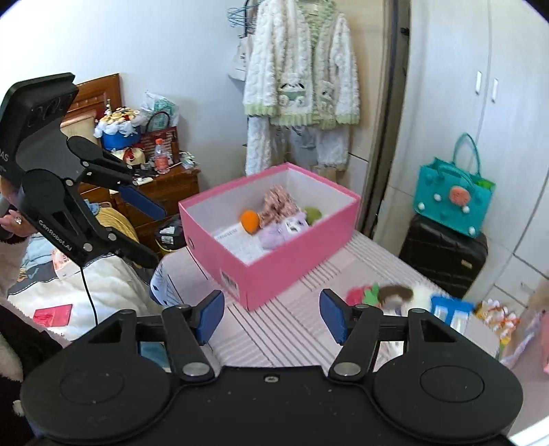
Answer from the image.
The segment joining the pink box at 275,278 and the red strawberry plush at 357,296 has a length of 5.3 inches.
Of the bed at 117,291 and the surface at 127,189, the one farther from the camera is the bed at 117,291.
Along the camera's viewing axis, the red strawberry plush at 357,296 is 15.0 inches out.
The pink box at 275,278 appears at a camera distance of 15.3 inches.
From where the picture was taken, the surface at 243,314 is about 15.4 inches away.
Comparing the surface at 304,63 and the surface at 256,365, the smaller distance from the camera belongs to the surface at 256,365.
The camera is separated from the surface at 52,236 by 5.1 inches.
